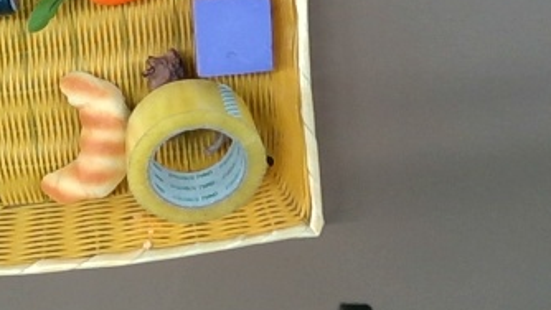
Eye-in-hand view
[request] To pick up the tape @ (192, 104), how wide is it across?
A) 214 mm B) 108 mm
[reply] B)
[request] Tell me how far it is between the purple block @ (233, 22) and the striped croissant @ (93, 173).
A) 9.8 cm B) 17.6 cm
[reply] B)
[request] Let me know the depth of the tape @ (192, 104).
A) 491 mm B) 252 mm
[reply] A)
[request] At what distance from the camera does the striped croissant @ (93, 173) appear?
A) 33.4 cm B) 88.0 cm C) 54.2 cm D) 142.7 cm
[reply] C)
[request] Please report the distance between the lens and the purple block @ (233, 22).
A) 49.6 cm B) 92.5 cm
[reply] A)
